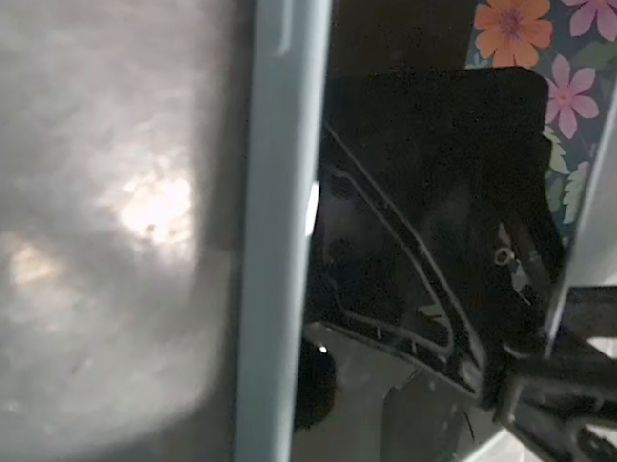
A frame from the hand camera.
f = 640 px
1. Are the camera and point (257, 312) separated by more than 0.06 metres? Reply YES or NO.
YES.
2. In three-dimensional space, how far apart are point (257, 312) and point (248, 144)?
Roughly 0.020 metres.
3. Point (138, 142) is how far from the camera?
Its depth is about 0.067 metres.
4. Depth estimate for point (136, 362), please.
0.078 metres from the camera.
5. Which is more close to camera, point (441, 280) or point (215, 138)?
Pretty sure it's point (215, 138).
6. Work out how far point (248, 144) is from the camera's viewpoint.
It's 0.076 metres away.
